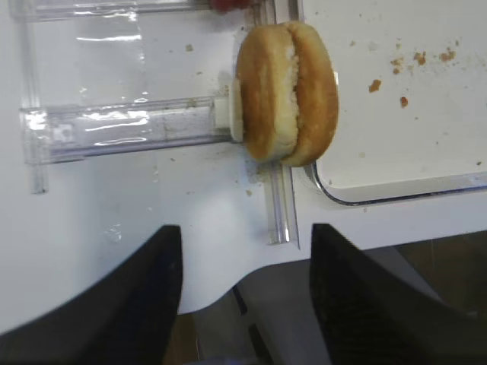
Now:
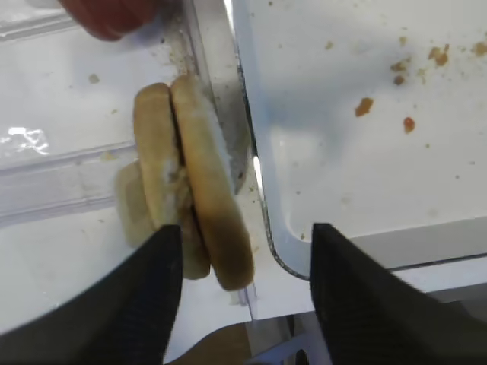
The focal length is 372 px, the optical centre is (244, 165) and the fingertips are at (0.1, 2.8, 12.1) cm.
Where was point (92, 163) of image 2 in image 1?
[177, 108]
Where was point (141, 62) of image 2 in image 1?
[225, 40]
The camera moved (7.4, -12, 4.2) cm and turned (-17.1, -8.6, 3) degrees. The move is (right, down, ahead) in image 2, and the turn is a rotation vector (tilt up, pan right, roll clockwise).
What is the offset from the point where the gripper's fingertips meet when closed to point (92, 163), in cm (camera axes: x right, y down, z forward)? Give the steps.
In image 1: (177, 108)
Lens distortion: small
With the camera's turn undone = (177, 108) rotated by (17.1, 8.6, -3) degrees = (224, -10)
Disparity in y = -10 - 163 = -173 px
Pixels from centre = -10 - 165 = -175 px
Depth = (focal length * move down - pixels from centre * move ahead) / disparity = (372 * (-12) - (-175) * 4.2) / (-173) = (-4464 - (-735)) / (-173) = -3729 / (-173) = 21.6 cm
Right of the camera = (x - centre x) * depth / focal length = (92 - 244) * 21.6 / 372 = -8.8 cm
Down from the camera = (y - centre y) * depth / focal length = (163 - 165) * 21.6 / 372 = -0.1 cm
From the fingertips = (right, down, depth) - fingertips = (-8.8, -0.1, 21.6) - (0.1, 2.8, 12.1) = (-8.9, -2.9, 9.5) cm
Between the fingers? no
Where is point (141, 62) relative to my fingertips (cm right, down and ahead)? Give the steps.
In image 1: (225, 40)
Lens distortion: small
With the camera's turn undone = (225, 40) rotated by (17.1, 8.6, -3) degrees = (272, -103)
Disparity in y = -103 - 62 = -165 px
Pixels from centre = -103 - 165 = -268 px
Depth = (focal length * move down - pixels from centre * move ahead) / disparity = (372 * (-12) - (-268) * 4.2) / (-165) = (-4464 - (-1125.6)) / (-165) = -3338.4 / (-165) = 20.2 cm
Right of the camera = (x - centre x) * depth / focal length = (141 - 244) * 20.2 / 372 = -5.6 cm
Down from the camera = (y - centre y) * depth / focal length = (62 - 165) * 20.2 / 372 = -5.6 cm
From the fingertips = (right, down, depth) - fingertips = (-5.6, -5.6, 20.2) - (0.1, 2.8, 12.1) = (-5.7, -8.4, 8.1) cm
Between the fingers? no
